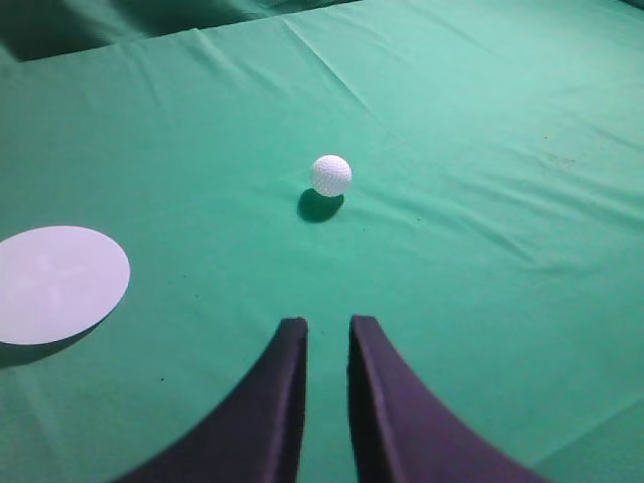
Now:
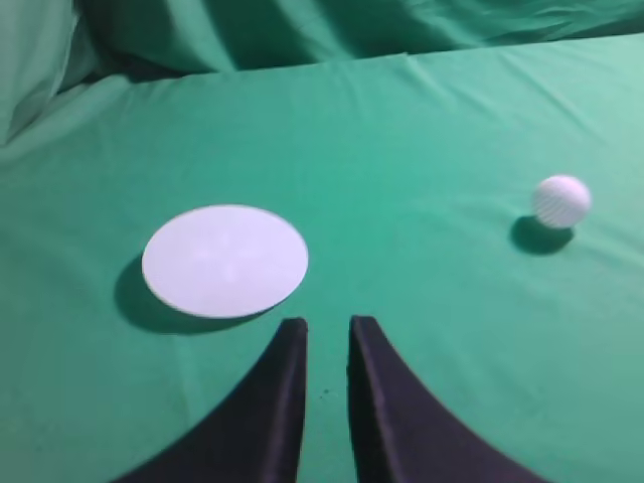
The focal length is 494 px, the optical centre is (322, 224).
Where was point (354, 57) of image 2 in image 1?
[146, 36]
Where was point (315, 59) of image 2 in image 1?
[104, 42]
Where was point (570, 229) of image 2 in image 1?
[341, 195]
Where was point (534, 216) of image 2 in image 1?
[315, 189]
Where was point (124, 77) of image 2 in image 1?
out of view
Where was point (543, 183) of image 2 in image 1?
[317, 162]
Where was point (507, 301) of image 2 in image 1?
[298, 267]
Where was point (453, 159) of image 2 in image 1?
[249, 142]
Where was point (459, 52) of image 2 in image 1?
[247, 23]
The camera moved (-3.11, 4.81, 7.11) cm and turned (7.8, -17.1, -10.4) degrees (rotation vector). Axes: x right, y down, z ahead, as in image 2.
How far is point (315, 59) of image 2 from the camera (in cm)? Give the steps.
In image 1: (104, 42)
Lens distortion: small
With the camera's turn undone = (104, 42) rotated by (-7.8, 17.1, 10.4) degrees = (294, 105)
Parallax in y = 105 − 59 = 46 px
Pixels from centre = 105 − 224 = -119 px
Depth = (focal length × move down − pixels from centre × move ahead) / parallax = (494 × 4.81 − (-119) × 7.11) / 46 = (2376.14 − (-846.09)) / 46 = 3222.23 / 46 = 70.0 cm
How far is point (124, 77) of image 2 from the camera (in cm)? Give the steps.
In image 1: out of view, so can't triangulate
Estimated depth ≈ 65.6 cm
